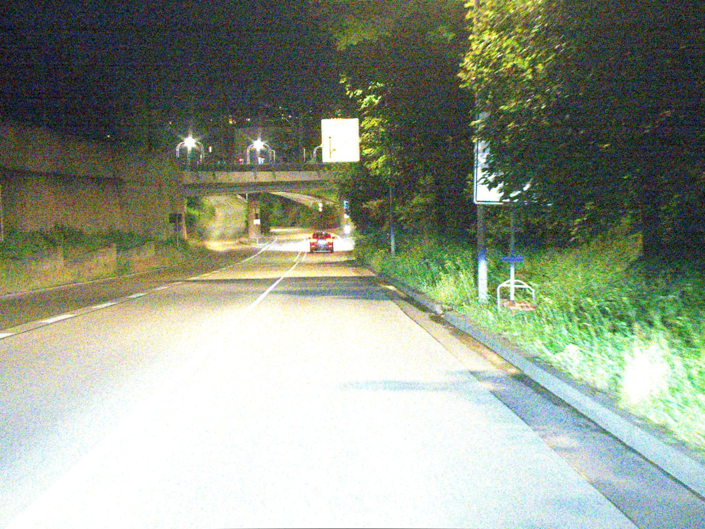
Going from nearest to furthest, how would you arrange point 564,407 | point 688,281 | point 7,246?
1. point 564,407
2. point 688,281
3. point 7,246

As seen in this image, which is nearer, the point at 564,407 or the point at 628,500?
the point at 628,500

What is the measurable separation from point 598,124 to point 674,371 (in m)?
6.44

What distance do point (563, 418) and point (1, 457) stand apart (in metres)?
4.77

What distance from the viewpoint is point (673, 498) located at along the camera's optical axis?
8.88 meters

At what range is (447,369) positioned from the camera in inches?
695

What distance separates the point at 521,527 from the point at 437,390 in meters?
7.22

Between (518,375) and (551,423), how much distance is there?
4299 mm

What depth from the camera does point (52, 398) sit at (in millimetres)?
14341

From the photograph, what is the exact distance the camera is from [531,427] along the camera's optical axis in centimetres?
1222

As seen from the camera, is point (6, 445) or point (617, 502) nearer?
point (617, 502)

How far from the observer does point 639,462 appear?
405 inches

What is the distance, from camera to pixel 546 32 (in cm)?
1795

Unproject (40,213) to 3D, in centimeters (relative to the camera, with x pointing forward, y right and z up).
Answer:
(6167, -1276, 209)

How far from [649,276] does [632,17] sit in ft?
20.3

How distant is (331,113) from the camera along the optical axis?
71762mm

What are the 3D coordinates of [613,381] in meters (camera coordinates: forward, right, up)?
(13.00, 2.24, -0.99)

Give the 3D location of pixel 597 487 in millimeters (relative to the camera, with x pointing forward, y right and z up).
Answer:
(9360, 1514, -1367)

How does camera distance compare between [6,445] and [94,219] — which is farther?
[94,219]

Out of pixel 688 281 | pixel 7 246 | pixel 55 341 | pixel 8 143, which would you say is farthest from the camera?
pixel 8 143

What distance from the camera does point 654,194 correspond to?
66.2ft

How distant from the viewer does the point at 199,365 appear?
1799 cm

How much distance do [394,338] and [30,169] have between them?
40448mm
